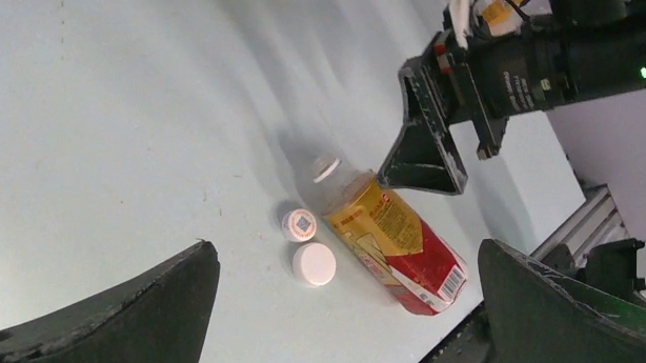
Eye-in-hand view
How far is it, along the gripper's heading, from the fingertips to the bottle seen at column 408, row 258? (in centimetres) ~13.4 cm
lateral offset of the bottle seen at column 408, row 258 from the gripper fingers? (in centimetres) right 5.5 cm
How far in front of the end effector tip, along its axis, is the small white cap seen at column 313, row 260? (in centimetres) ~13.0 cm
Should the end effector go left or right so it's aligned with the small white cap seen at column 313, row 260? left
